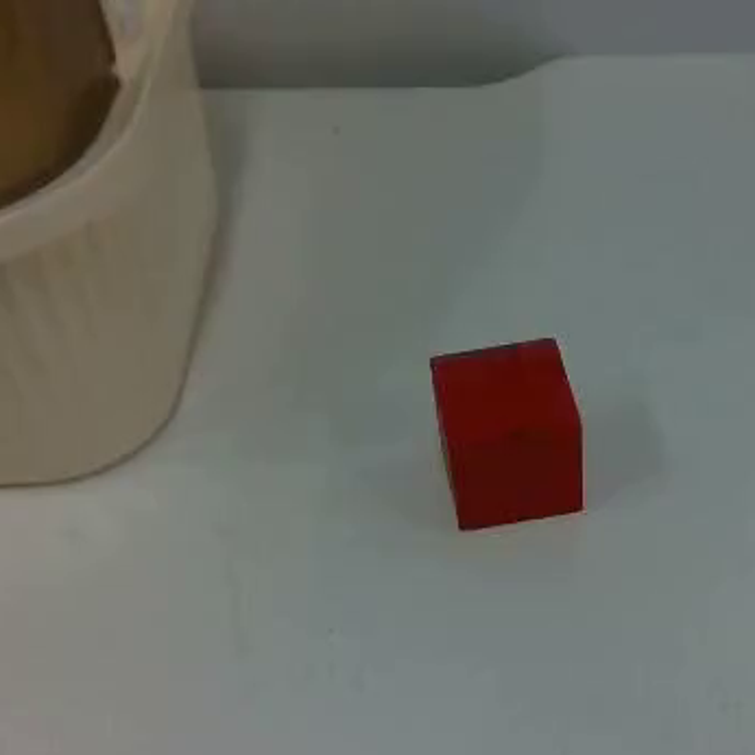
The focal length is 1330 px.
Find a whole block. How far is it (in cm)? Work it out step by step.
Position in the image: (507, 433)
Edges: (497, 348), (525, 520)
Size in pixels = sqrt((525 - 497)^2 + (520 - 348)^2) = 174 px
Physical size ≈ 6.6 cm
Depth = focal length * physical size / size in pixels = 1330 * 6.6 / 174 = 50.4 cm
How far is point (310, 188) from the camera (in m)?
0.660
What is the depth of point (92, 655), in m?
0.477
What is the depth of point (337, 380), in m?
0.566
